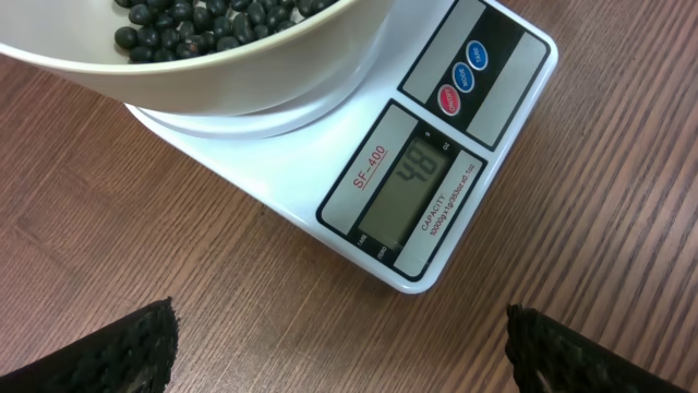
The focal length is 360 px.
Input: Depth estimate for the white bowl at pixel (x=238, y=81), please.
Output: The white bowl lies at roughly 10 cm from the camera.
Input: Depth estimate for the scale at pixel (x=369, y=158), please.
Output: The scale lies at roughly 16 cm from the camera.
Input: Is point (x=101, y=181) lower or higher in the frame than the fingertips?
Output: Point (x=101, y=181) is higher in the frame.
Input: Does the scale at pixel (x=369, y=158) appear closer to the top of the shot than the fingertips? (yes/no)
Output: Yes.
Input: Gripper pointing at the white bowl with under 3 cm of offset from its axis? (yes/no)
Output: no
